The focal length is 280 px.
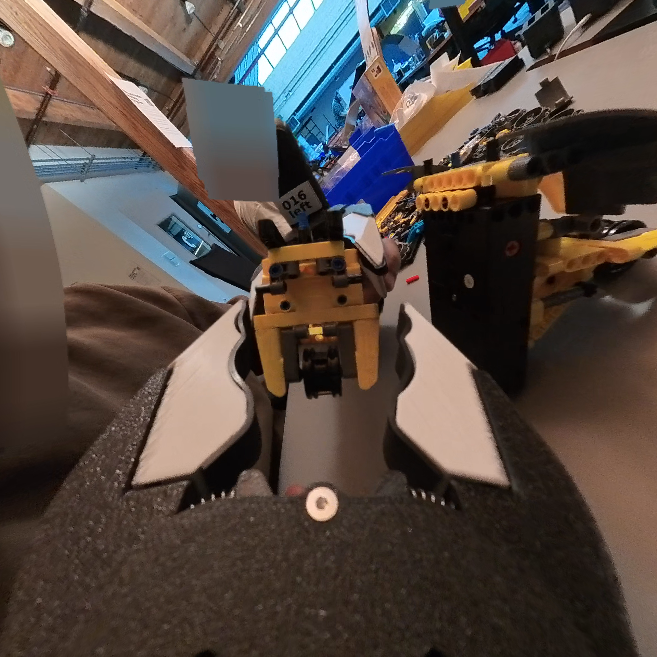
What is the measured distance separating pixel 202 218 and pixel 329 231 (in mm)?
5535

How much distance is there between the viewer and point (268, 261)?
15.1 centimetres

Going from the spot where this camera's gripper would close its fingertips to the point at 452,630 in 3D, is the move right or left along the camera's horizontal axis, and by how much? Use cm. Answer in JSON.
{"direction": "right", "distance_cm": 1.7}

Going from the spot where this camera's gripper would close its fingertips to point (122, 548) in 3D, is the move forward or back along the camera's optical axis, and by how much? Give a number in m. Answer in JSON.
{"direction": "back", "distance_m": 0.103}

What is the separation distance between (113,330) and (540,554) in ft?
1.223

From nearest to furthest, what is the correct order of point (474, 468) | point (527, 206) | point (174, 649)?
point (174, 649) < point (474, 468) < point (527, 206)

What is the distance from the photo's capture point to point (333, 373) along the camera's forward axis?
6.06 inches

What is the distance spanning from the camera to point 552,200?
153mm

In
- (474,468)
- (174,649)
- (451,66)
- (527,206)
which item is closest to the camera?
(174,649)

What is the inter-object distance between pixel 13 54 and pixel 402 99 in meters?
3.990

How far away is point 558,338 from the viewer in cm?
16.7

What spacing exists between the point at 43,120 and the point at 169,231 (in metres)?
1.613

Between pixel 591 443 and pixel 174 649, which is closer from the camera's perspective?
pixel 174 649

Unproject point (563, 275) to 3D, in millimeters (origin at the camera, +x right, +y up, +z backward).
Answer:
(127, 29, -149)

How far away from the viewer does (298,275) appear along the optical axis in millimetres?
147

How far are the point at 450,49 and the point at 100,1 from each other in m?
3.547

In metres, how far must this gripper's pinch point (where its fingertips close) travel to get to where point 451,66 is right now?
0.849

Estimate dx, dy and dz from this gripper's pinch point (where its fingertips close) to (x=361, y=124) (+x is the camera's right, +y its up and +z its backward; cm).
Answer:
(18.7, 113.9, -140.8)

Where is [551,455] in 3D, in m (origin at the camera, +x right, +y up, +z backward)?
(0.052, -0.030, -0.064)

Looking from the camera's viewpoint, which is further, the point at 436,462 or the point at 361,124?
the point at 361,124

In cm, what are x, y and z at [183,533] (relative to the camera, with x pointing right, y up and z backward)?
(-2.5, -3.6, -4.8)

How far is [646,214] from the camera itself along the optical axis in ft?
0.577

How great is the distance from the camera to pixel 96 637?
38 millimetres

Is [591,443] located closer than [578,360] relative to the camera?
Yes

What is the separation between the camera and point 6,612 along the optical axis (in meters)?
0.152

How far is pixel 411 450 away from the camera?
6.8 cm
